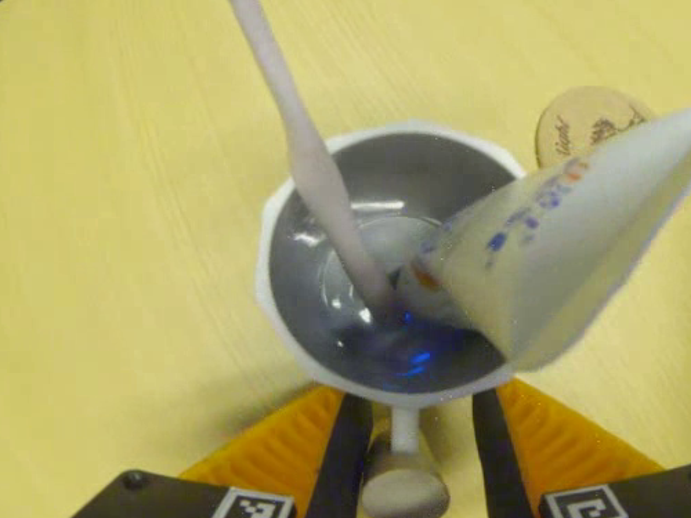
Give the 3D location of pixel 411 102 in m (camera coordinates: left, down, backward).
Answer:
(-0.036, -0.100, -0.234)

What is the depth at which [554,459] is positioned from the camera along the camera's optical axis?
92 millimetres

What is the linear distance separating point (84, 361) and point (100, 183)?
11.8 cm

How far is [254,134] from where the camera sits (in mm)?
234

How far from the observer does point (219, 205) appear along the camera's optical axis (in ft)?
0.752

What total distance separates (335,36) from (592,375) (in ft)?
0.901

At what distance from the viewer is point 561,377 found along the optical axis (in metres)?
0.210

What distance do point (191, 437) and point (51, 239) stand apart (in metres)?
0.153

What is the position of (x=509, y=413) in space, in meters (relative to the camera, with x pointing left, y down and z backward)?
(-0.047, 0.055, -0.120)

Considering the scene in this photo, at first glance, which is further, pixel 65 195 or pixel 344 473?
pixel 65 195

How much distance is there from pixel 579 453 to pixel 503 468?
0.020 m

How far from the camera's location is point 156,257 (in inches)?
8.92

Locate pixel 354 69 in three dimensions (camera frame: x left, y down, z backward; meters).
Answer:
(-0.003, -0.126, -0.238)

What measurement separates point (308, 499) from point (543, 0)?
0.347 metres

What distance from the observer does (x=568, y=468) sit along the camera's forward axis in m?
0.086

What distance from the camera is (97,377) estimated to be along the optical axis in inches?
8.57

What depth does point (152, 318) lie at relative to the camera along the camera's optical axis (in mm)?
222

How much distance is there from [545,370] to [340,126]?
18.8 cm

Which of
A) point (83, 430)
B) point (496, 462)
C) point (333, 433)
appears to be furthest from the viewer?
point (83, 430)

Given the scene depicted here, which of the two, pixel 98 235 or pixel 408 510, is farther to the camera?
pixel 98 235

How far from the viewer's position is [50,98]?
0.805 feet

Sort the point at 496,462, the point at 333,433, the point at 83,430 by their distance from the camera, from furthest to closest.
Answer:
1. the point at 83,430
2. the point at 333,433
3. the point at 496,462

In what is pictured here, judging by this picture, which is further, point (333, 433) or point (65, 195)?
point (65, 195)
